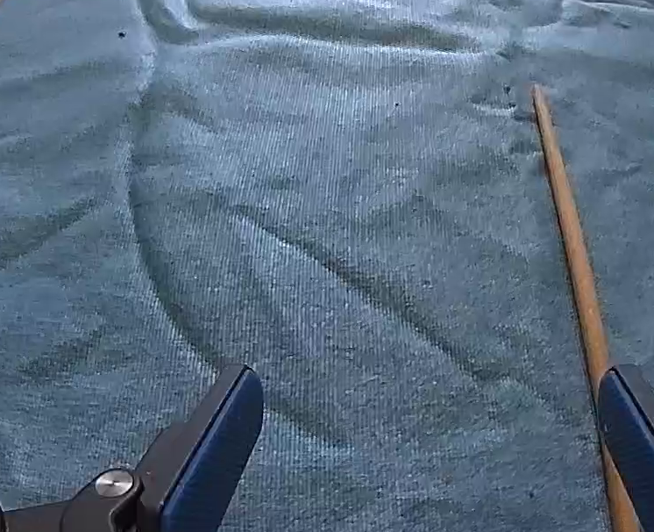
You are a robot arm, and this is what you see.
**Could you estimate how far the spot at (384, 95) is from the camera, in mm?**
Estimated at 223 millimetres.

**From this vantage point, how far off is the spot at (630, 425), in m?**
About 0.087 metres.

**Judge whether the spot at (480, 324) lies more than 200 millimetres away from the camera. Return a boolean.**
False

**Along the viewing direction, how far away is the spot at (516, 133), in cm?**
21.5 centimetres, roughly.

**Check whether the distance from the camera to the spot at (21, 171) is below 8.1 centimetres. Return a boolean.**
False

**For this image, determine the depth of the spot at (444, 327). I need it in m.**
Depth: 0.169 metres.

